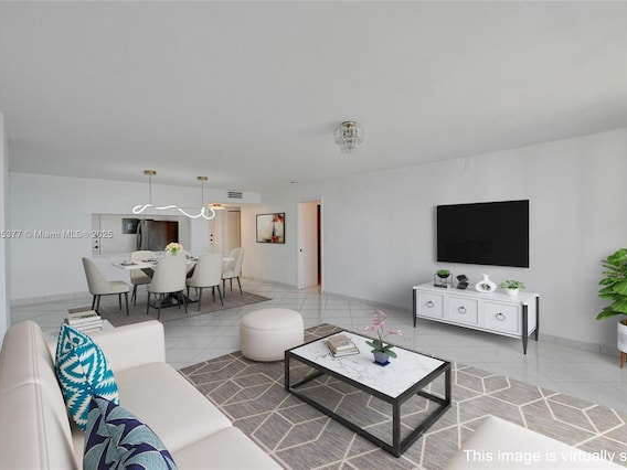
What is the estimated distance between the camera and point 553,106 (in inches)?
96.2

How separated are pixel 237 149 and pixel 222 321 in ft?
7.88

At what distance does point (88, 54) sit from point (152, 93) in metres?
0.50

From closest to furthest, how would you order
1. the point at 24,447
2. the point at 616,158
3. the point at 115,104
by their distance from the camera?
the point at 24,447 < the point at 115,104 < the point at 616,158

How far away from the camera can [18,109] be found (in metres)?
2.60

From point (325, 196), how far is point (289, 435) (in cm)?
464

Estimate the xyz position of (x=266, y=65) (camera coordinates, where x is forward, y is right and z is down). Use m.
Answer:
(1.89, -0.28, -1.03)

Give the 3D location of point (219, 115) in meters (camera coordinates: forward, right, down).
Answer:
(2.69, -0.80, -1.03)

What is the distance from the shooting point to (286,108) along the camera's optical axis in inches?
99.5

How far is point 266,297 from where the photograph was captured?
610 cm

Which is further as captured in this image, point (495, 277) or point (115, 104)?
point (495, 277)

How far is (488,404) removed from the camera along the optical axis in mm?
2268

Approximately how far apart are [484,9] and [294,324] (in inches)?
109

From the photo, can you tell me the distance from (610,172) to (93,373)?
177 inches

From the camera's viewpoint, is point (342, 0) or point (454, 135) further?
point (454, 135)

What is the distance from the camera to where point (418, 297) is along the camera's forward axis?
4.07m

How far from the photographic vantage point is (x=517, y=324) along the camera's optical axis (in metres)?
3.22

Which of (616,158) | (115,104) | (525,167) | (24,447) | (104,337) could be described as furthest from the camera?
(525,167)

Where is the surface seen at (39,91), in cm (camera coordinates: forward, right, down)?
(227, -193, -102)

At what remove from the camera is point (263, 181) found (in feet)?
20.2

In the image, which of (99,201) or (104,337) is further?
(99,201)

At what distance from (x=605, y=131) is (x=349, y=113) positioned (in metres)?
2.73

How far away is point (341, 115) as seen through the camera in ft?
8.70
